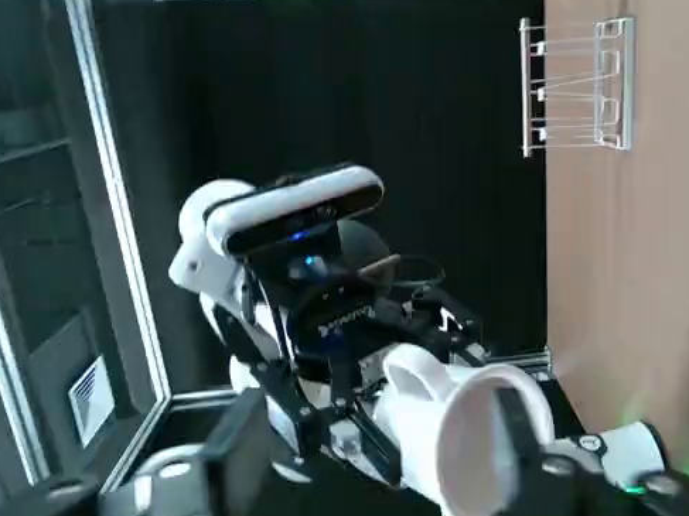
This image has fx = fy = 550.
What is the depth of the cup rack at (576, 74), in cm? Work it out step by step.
True span ≈ 26.9 cm
Opposite edges: (576, 23), (579, 146)
Span in pixels = √((579 − 576)² + (146 − 23)²) = 123 px
Distance = focal length × true span ÷ span in pixels = 550 × 26.9 ÷ 123 = 120.3 cm
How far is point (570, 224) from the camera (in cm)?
134.9
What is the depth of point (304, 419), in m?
0.292
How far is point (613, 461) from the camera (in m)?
0.966
